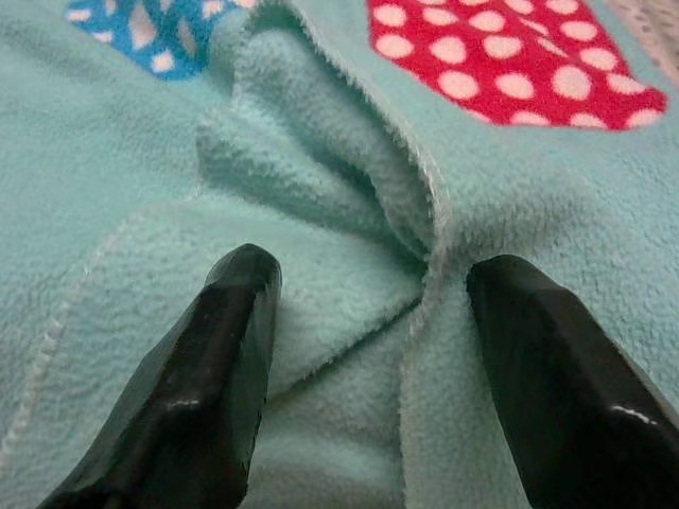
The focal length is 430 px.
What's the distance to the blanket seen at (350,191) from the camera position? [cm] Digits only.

11.3

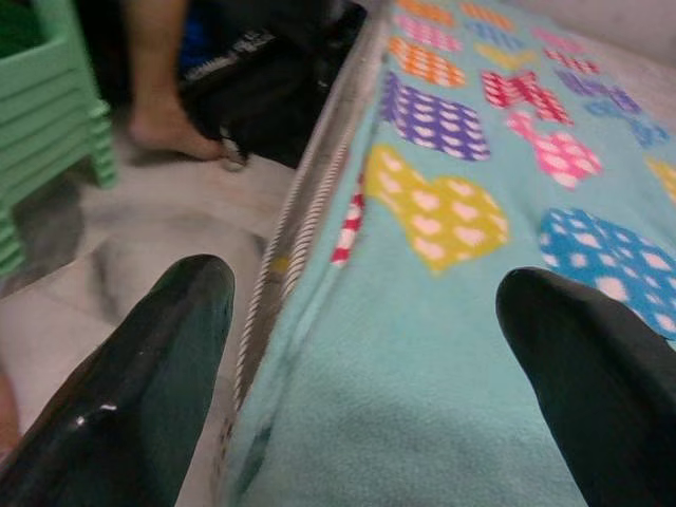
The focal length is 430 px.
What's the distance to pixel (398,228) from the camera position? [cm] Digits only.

28.0

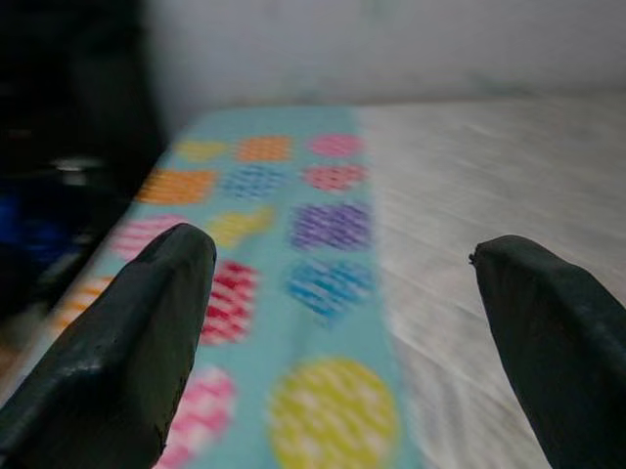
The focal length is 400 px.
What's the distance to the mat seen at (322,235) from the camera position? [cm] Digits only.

66.3

